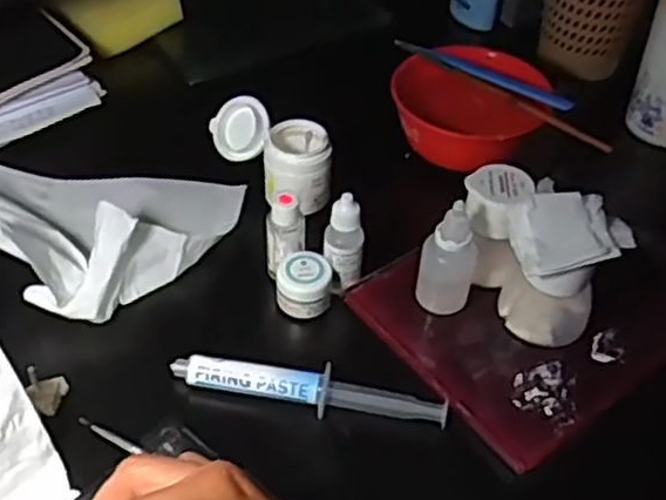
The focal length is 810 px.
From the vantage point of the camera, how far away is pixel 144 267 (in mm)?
488

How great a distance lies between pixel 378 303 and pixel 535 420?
0.369ft

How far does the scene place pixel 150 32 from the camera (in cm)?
66.7

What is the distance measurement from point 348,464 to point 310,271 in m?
0.112

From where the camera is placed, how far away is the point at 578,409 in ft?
1.427

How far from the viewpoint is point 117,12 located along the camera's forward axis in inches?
26.32

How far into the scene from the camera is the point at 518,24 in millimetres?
716

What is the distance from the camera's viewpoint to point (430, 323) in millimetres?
480

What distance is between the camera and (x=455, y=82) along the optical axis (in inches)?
22.59

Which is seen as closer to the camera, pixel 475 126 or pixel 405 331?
pixel 405 331

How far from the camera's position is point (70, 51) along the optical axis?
59.6 centimetres

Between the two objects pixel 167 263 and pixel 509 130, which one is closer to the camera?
pixel 167 263

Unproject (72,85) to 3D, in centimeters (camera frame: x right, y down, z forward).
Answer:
(-19.4, -12.2, 59.4)

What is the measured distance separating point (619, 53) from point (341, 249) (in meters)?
0.332

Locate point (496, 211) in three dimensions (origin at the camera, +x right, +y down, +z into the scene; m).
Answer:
(0.092, -0.021, 0.457)

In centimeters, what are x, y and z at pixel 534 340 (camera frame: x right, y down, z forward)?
(11.4, 5.1, 46.1)

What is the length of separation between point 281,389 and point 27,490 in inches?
5.37

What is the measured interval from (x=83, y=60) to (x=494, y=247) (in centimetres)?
33.0

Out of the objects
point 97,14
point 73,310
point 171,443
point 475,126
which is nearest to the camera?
point 171,443

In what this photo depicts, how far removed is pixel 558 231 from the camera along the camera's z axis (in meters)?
0.429

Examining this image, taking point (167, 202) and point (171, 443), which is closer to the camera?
point (171, 443)

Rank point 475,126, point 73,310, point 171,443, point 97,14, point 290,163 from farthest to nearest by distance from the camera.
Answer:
1. point 97,14
2. point 475,126
3. point 290,163
4. point 73,310
5. point 171,443
